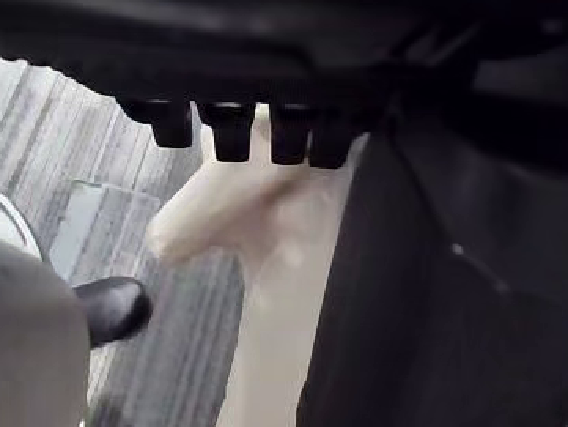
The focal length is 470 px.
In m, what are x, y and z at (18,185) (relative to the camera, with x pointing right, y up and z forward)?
(-0.337, 0.036, 0.589)

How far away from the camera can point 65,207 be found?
0.594 meters

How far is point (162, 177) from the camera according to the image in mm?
627

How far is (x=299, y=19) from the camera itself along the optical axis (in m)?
0.052

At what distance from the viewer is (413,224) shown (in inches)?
2.05

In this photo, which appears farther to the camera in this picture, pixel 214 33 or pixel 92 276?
pixel 92 276

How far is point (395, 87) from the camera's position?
63mm

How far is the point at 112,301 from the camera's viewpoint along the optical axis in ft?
1.882

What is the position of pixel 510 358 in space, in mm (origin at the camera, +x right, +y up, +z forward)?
(20, -13, 42)

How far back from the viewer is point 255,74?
2.49 inches

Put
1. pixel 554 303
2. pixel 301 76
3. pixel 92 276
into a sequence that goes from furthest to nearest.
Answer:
1. pixel 92 276
2. pixel 301 76
3. pixel 554 303

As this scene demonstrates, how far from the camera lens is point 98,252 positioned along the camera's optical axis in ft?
1.932

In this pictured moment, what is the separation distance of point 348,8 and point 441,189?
0.023 meters

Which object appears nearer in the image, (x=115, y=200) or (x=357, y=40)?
(x=357, y=40)

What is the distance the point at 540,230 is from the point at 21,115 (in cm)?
68.8

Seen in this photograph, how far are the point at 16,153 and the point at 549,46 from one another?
26.11 inches

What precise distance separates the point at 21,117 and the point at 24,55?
628mm

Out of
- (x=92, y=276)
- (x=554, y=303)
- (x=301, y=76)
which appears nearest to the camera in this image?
(x=554, y=303)

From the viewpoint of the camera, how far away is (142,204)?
61.3cm

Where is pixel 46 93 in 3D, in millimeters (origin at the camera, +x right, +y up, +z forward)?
(-321, 161, 619)

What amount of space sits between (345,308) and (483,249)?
0.90 inches

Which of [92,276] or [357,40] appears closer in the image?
[357,40]
